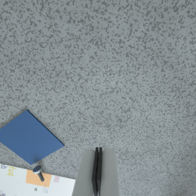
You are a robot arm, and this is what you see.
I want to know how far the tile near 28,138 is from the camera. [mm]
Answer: ~198mm
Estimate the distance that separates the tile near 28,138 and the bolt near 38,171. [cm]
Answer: ~6.6cm
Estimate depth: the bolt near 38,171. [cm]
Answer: ~20.9cm
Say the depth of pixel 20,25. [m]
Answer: ~0.144m
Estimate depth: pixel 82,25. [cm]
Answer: ~13.9cm
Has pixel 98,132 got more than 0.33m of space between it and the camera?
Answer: nope
